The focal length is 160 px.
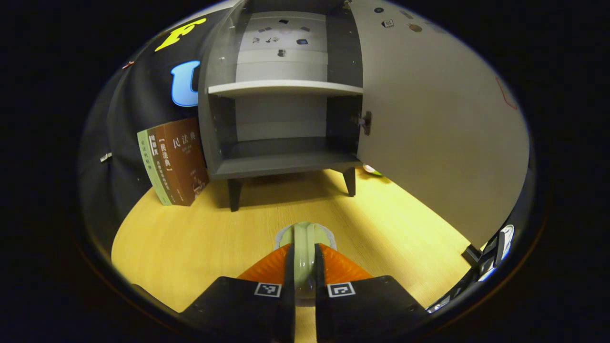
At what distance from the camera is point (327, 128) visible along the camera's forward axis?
57.4 cm

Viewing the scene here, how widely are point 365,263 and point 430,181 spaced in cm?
20.3

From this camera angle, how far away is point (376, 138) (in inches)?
10.97

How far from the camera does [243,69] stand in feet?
1.35

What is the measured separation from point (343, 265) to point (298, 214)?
0.920ft

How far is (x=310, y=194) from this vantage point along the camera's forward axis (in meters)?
0.44

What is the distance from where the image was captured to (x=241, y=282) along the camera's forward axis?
0.06 m

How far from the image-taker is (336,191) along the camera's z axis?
0.45m

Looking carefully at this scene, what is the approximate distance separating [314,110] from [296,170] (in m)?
0.36

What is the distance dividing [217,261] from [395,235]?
0.40m

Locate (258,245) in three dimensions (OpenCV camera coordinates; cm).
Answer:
(-9.3, 17.1, 27.3)

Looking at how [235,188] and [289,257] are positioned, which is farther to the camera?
[235,188]

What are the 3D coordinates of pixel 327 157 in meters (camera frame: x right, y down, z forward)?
(0.057, -0.041, 0.361)

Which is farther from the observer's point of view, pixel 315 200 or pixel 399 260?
pixel 315 200

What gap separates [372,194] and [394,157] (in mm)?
228

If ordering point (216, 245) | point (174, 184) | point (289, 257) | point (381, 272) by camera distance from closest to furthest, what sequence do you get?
1. point (289, 257)
2. point (381, 272)
3. point (216, 245)
4. point (174, 184)

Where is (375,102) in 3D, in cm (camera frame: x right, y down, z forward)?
(14.8, -16.4, 25.5)

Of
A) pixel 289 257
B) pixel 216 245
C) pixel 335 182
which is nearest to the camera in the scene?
pixel 289 257

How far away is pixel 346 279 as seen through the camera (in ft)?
0.23

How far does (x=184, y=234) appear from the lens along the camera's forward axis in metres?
0.26

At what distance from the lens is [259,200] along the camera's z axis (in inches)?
16.22

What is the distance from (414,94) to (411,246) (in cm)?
34.5

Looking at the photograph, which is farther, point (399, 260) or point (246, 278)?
point (399, 260)
